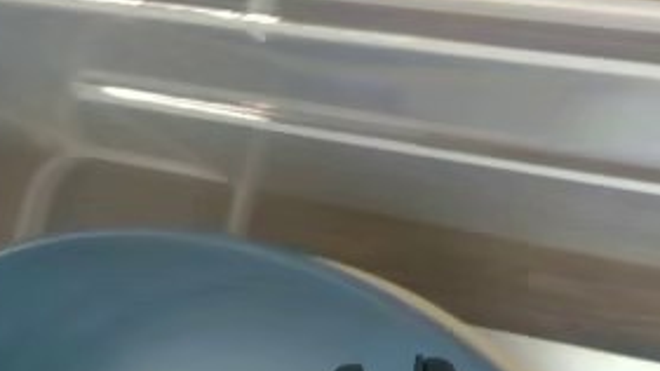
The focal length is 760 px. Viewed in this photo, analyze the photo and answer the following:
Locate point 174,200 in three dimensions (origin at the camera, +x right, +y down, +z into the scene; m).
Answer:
(-0.047, 0.004, 0.237)

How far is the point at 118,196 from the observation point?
9.64 inches

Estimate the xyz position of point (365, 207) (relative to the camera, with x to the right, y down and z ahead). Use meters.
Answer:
(0.010, 0.006, 0.219)

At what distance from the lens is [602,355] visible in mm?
192

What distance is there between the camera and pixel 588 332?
0.195 m

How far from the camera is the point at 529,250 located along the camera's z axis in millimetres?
202

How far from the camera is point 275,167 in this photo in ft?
0.749

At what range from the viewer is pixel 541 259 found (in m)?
0.201

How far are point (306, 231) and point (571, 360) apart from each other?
81mm

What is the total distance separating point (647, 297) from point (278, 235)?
0.102 meters

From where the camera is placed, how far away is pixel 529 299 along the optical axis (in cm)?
20.0

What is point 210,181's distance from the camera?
0.769ft

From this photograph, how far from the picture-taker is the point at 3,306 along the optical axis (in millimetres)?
175

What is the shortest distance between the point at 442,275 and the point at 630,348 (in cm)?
5.1

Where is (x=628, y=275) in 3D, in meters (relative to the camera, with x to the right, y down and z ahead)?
(0.077, 0.023, 0.193)
